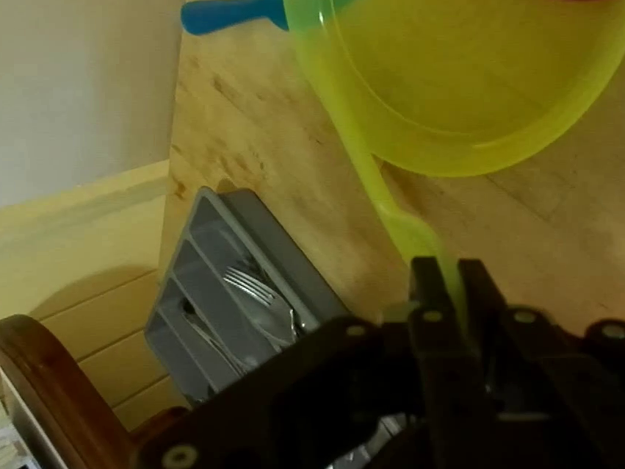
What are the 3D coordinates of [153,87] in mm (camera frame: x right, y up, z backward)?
(-602, 557, -2094)

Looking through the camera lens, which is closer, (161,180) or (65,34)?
(161,180)

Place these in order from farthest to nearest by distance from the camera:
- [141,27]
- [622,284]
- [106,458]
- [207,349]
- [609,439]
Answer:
1. [141,27]
2. [207,349]
3. [106,458]
4. [622,284]
5. [609,439]

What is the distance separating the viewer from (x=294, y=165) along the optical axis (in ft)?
1.283

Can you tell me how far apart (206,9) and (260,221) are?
15.6 cm

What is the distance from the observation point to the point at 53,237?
88.6 cm

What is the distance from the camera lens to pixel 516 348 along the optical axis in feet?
0.367

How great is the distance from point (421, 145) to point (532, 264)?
0.087 m

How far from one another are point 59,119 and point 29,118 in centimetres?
9.7

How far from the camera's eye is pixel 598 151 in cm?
23.6

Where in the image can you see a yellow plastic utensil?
[379, 187]

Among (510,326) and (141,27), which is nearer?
(510,326)

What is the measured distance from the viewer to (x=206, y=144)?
0.461 m

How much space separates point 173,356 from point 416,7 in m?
0.424

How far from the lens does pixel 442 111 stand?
0.934 feet

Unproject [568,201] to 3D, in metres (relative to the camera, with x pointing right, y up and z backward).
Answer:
(0.124, 0.016, -0.254)

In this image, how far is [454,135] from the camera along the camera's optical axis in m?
0.283

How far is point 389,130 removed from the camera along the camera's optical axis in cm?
30.3
